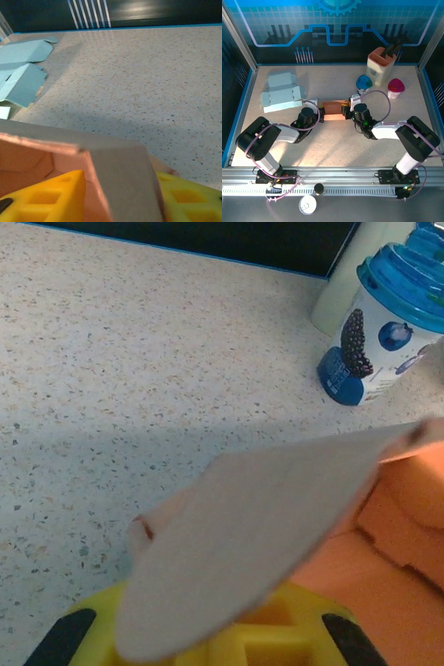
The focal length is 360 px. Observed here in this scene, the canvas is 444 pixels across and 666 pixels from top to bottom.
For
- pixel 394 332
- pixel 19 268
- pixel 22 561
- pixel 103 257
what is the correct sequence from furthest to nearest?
1. pixel 103 257
2. pixel 19 268
3. pixel 394 332
4. pixel 22 561

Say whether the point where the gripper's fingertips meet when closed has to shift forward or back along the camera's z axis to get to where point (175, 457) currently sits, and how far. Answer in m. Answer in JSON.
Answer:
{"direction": "forward", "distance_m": 0.130}

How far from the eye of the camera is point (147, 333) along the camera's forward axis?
0.971 feet

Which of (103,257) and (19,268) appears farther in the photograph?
(103,257)

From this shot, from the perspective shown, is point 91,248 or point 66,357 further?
point 91,248

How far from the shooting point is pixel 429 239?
10.69 inches

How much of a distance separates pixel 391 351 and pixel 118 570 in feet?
0.805

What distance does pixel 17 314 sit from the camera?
255 millimetres

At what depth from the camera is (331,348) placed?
32.6 centimetres

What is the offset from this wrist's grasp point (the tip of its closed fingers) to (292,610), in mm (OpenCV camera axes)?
(16, -4, -27)

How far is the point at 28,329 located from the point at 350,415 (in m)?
0.268

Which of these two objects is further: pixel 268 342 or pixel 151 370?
pixel 268 342

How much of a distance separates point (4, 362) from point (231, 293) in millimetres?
257

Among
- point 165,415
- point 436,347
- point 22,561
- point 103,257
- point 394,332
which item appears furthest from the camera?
point 436,347

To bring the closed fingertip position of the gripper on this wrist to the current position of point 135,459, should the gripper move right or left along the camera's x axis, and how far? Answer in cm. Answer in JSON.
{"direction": "left", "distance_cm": 4.8}

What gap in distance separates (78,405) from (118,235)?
300mm

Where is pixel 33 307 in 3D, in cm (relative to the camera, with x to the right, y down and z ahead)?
(-14.4, -10.5, 26.7)

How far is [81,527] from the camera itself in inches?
6.82

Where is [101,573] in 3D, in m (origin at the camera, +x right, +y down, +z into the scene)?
(-0.056, 0.060, 0.163)

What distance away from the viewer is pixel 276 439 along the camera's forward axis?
0.873 feet

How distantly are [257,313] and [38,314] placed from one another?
0.723 ft

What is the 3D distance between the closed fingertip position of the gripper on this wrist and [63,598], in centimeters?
9.3

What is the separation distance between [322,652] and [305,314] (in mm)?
425

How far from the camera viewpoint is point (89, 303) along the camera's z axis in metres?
0.295

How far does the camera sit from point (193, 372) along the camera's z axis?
283 mm

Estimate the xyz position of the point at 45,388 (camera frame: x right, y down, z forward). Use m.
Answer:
(-0.111, -0.035, 0.221)

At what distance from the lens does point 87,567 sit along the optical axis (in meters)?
0.163
